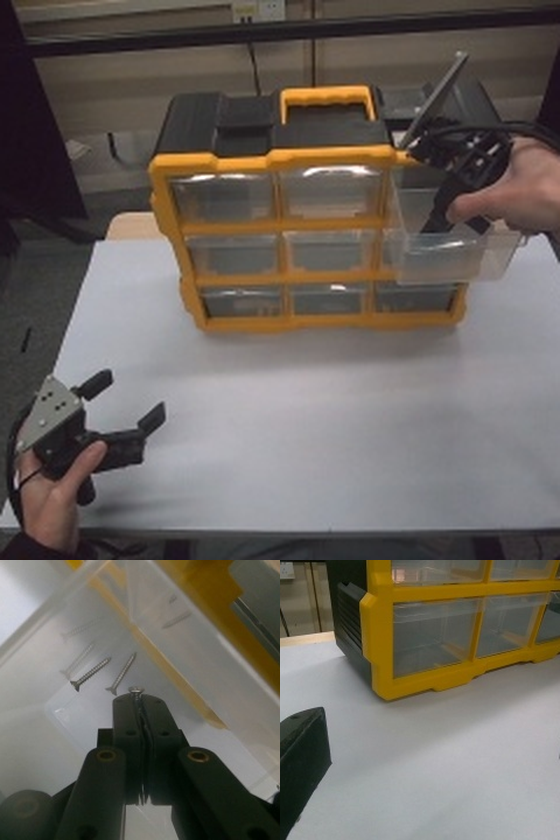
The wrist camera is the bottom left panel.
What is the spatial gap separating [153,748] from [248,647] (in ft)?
0.279

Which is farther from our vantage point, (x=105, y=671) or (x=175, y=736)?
(x=105, y=671)

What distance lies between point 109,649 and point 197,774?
296mm

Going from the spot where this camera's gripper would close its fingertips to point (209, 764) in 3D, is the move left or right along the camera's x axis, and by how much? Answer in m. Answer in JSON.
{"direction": "right", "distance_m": 0.021}

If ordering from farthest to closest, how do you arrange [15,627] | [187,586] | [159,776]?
[15,627] → [187,586] → [159,776]

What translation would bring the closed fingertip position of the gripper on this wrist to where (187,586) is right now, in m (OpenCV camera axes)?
(0.028, -0.066, 0.024)

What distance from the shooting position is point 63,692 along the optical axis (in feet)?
1.125

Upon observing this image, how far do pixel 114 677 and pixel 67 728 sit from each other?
0.320 ft

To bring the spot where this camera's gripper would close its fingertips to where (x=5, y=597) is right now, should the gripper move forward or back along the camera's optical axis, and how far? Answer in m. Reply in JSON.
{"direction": "forward", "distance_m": 0.218}

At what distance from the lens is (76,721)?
34.6 centimetres

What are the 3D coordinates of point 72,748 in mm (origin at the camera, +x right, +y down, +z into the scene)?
(-94, 68, 348)

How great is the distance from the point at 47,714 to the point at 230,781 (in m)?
0.318

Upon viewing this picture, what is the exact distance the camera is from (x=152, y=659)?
0.349 meters

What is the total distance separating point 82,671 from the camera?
13.50 inches

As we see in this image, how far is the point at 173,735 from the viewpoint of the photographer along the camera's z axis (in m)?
0.083

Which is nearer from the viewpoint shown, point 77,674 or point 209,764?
point 209,764

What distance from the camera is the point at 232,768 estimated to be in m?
0.362

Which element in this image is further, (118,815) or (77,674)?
(77,674)

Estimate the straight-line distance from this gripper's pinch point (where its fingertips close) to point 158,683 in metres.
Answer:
0.242

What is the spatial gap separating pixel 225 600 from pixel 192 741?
251 millimetres

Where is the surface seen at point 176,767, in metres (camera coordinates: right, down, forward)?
(0.010, 0.019, 0.075)

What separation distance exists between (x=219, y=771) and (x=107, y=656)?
294 mm

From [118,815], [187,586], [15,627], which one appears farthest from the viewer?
[15,627]

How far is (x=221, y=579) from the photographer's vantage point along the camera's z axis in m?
0.133

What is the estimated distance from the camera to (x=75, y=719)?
346 mm

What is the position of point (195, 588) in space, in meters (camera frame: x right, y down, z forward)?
(0.028, -0.058, 0.134)

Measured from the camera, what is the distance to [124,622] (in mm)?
339
